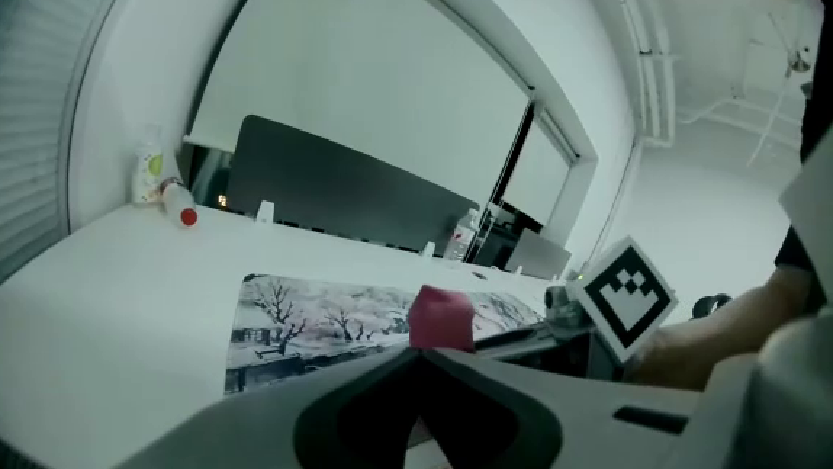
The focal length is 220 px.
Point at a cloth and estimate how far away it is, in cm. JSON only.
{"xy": [441, 317], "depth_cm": 19.0}
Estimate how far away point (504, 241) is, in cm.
151.0
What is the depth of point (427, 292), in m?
0.201
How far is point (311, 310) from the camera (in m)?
0.300
